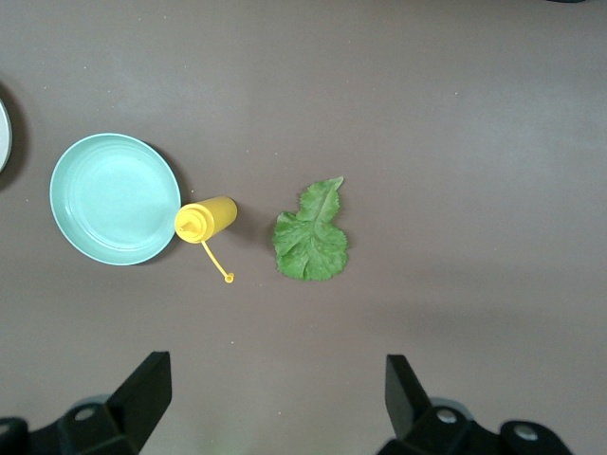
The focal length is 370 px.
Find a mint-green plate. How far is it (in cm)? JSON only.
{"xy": [115, 189], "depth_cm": 56.2}
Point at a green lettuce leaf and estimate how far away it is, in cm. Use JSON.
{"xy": [310, 246], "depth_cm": 56.8}
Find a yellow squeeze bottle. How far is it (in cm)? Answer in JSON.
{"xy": [199, 220], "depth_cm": 41.7}
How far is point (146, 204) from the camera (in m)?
0.564
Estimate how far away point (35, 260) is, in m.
0.593
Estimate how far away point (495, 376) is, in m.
0.607
